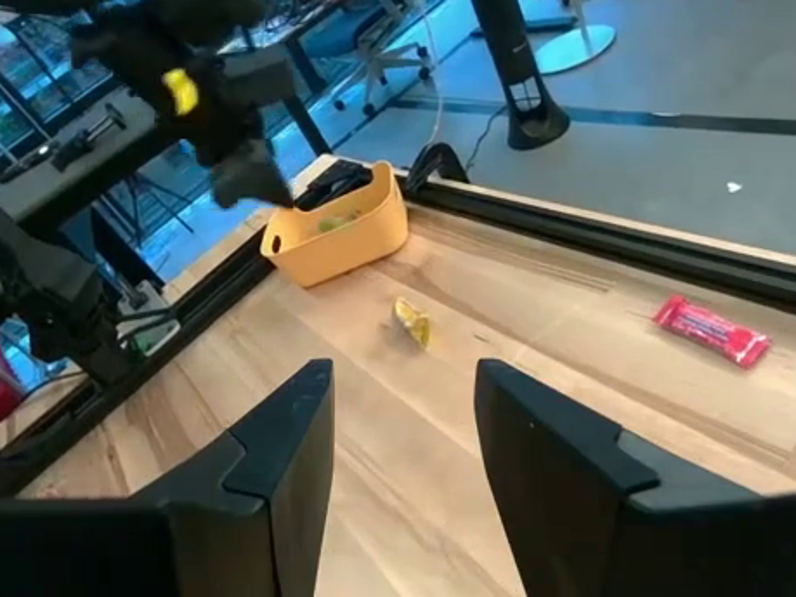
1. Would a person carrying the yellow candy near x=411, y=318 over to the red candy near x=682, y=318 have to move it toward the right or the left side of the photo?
right
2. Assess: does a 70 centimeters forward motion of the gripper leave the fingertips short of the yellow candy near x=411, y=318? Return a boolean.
false
